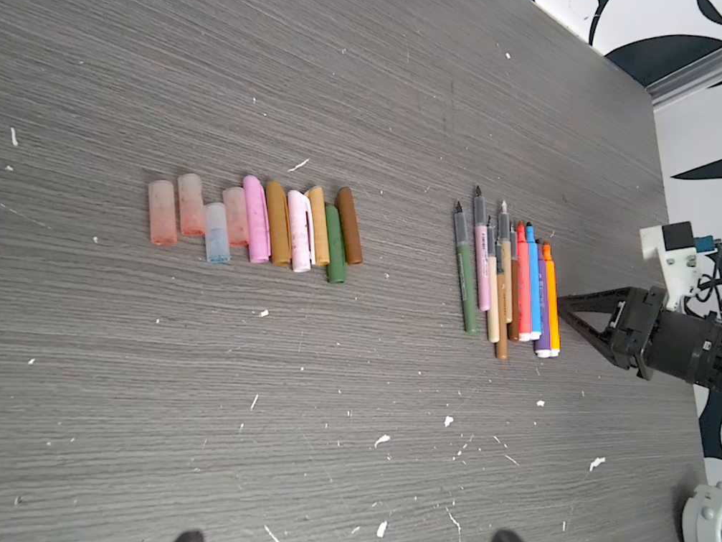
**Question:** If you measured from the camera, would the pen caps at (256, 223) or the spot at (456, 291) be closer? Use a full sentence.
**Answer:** Of the spot at (456, 291) and the pen caps at (256, 223), the one nearer the lens is the pen caps at (256, 223).

